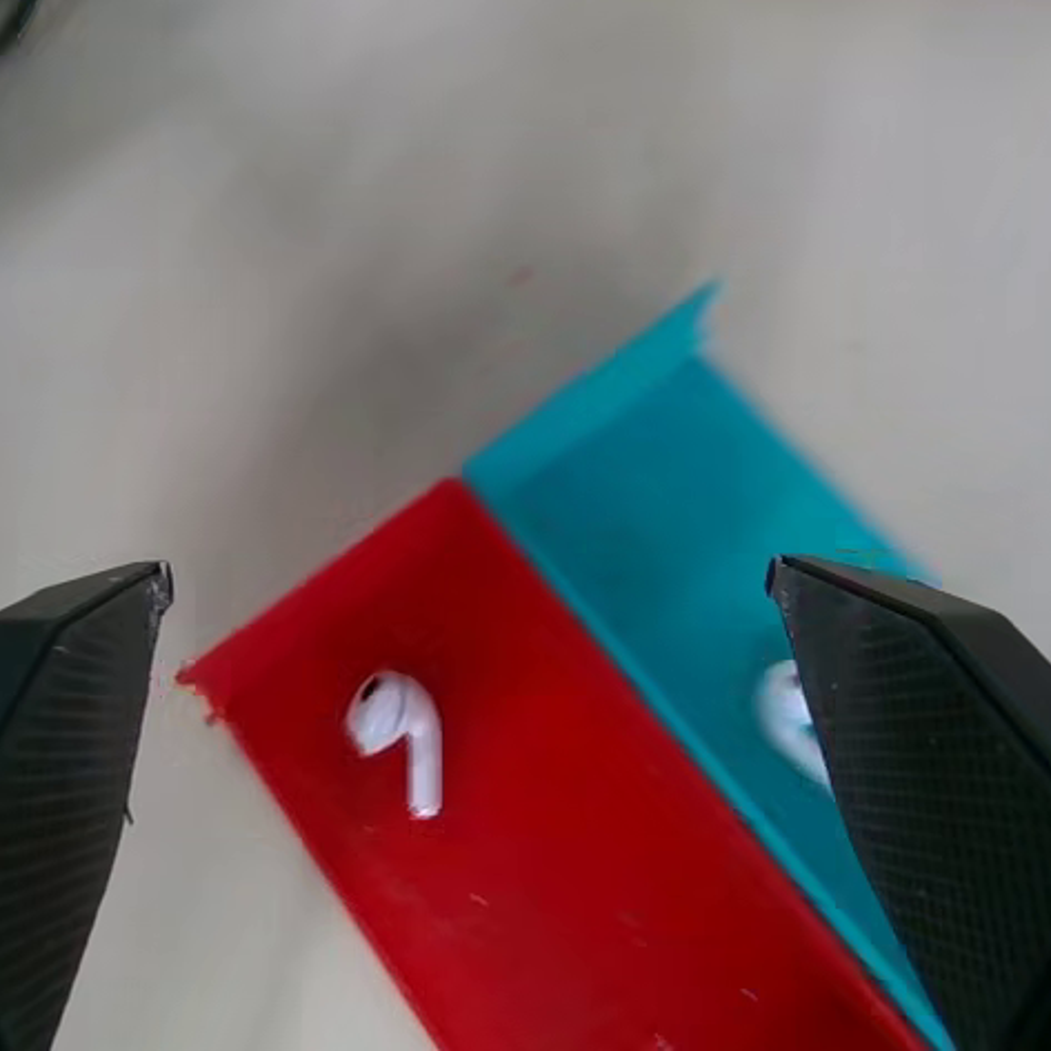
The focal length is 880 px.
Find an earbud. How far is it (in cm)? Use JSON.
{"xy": [392, 707], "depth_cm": 18.4}
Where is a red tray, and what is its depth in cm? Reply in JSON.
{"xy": [512, 945], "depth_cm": 18.4}
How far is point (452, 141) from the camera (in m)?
0.256
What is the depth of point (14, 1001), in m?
0.063
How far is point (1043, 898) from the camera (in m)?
0.060
